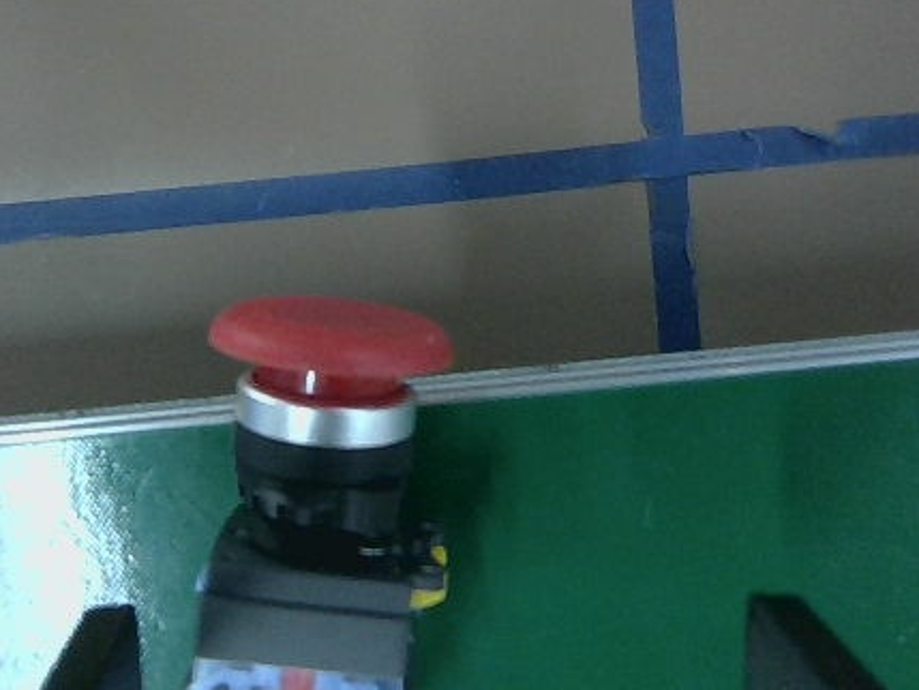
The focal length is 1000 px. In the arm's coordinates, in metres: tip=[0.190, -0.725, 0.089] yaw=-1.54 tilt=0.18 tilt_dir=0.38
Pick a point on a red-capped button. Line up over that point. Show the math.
Red-capped button: pixel (318, 348)
Spot straight below the gripper: (435, 607)
Error right in the image: about -0.019 m
Error up in the image: about 0.044 m
Image right, in the arm's axes = (cos(yaw), sin(yaw)) = (cos(-1.54), sin(-1.54)) = (0.031, -1.000)
Image up, in the arm's axes = (-sin(yaw), cos(yaw)) = (1.000, 0.031)
Move = error right * image right + error up * image up = -0.019 * (0.031, -1.000) + 0.044 * (1.000, 0.031) = (0.043, 0.020) m
New position = tip + move = (0.190, -0.725) + (0.043, 0.020) = (0.233, -0.705) m
Distance to move = sqrt(0.043^2 + 0.020^2) = 0.047 m
Lined up already (within 0.02 m)? 0.047 >= 0.02, so no
